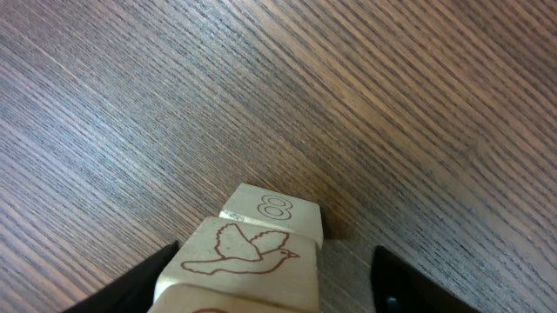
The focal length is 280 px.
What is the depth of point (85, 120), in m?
0.111
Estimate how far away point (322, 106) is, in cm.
10.1
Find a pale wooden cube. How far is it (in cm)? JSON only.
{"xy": [259, 207], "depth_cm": 8.9}
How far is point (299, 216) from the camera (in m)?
0.091
